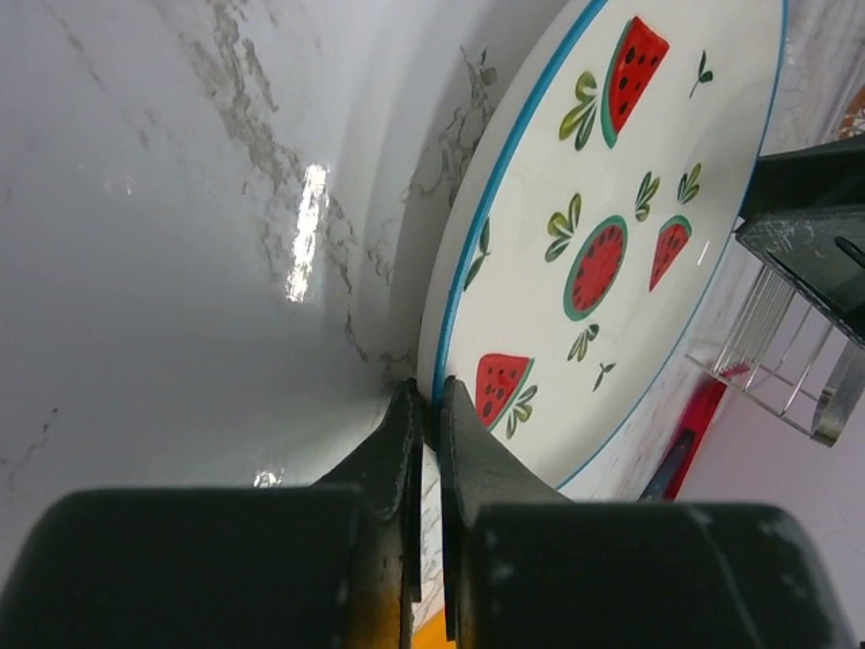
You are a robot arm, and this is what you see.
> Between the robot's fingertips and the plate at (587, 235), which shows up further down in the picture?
In the picture, the robot's fingertips appear further down.
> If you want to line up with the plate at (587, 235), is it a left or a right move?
In the photo, the plate at (587, 235) is found to the right of the gripper.
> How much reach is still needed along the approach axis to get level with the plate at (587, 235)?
Depth-wise, along the approach, the plate at (587, 235) lies in front of the fingers by 5.7cm.
